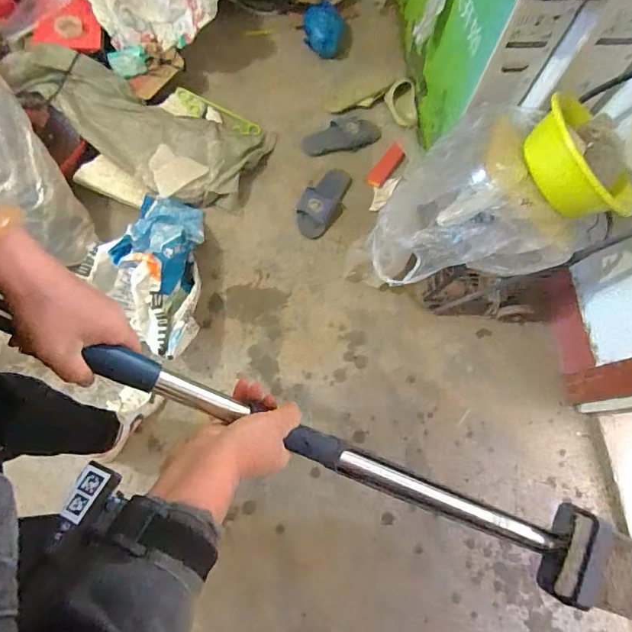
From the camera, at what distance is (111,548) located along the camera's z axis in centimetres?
32.1

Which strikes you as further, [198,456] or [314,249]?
[314,249]

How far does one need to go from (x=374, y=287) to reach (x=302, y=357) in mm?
317

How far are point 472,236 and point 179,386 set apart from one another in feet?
2.48

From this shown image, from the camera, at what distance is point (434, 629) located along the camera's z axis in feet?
3.93

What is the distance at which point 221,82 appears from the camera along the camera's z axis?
171.5 centimetres

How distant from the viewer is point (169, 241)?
121.2cm

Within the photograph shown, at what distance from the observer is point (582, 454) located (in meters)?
1.35

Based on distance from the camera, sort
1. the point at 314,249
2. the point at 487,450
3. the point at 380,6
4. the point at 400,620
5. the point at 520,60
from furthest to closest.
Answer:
the point at 380,6 > the point at 314,249 > the point at 487,450 > the point at 400,620 > the point at 520,60

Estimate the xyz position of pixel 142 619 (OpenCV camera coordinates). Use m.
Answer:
(-0.110, 0.191, 0.296)

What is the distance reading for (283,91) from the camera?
1.71m

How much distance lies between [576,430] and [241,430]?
1.29m

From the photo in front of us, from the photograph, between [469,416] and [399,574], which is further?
[469,416]

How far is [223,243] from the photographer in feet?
4.85

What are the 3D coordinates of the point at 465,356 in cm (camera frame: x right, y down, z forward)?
(45.9, 11.9, 139.7)

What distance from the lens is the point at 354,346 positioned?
1.39m

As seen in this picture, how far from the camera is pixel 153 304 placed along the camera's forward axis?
115.6 cm

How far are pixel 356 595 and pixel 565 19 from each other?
56.04 inches

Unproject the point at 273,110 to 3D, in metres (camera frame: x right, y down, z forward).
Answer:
(-0.162, -0.784, 1.661)

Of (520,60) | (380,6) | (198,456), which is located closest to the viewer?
(198,456)

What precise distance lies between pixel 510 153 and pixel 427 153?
28.4 cm

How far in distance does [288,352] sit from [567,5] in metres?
1.04
